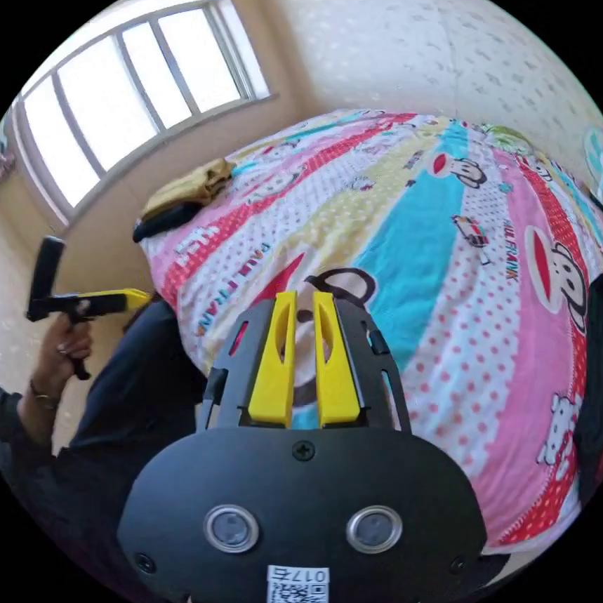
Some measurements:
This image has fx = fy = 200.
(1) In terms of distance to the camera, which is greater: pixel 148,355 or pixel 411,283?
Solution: Pixel 148,355
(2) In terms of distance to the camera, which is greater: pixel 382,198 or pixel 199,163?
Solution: Pixel 199,163
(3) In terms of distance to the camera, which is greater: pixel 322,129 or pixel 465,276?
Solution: Pixel 322,129
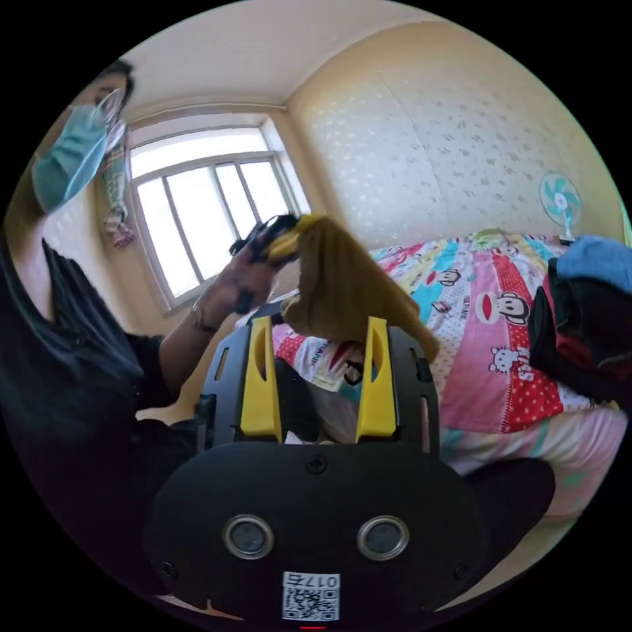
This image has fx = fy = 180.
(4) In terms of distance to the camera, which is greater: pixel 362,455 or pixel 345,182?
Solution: Pixel 345,182
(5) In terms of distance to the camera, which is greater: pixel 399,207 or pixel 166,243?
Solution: Pixel 399,207
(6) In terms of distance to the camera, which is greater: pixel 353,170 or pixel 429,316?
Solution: Pixel 353,170
